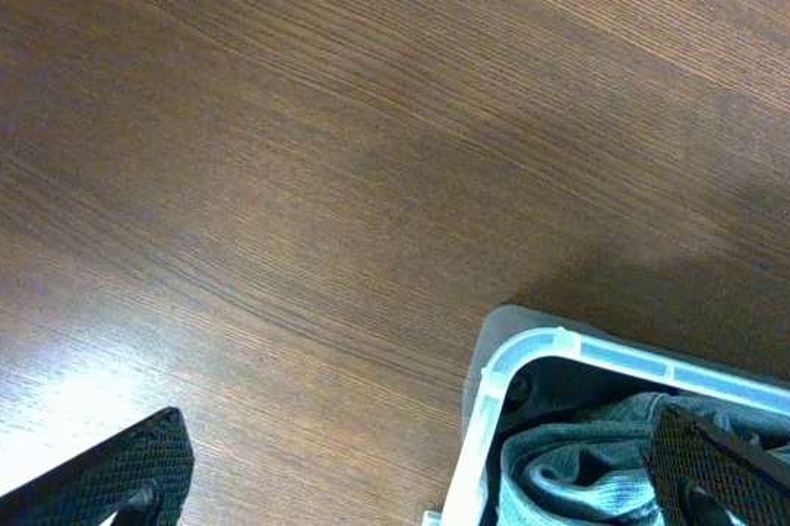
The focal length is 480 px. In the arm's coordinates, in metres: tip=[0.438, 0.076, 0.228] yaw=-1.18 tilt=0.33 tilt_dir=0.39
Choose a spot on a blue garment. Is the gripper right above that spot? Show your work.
Blue garment: pixel (574, 474)
Where the gripper would land: (423, 269)
Gap right in the picture ≈ 0.068 m
Gap up in the picture ≈ -0.073 m
Picture right, in the arm's axes = (cos(yaw), sin(yaw)) = (cos(-1.18), sin(-1.18)) = (0.381, -0.925)
Picture up, in the arm's axes = (-sin(yaw), cos(yaw)) = (0.925, 0.381)
Move = gap right × picture right + gap up × picture up = 0.068 × (0.381, -0.925) + (-0.073) × (0.925, 0.381) = (-0.042, -0.091) m
Goal = tip + move = (0.438, 0.076) + (-0.042, -0.091) = (0.396, -0.015) m
Distance to move = √((-0.042)² + (-0.091)²) = 0.100 m
Lined up (within 0.02 m)? 0.100 ≥ 0.02, so no
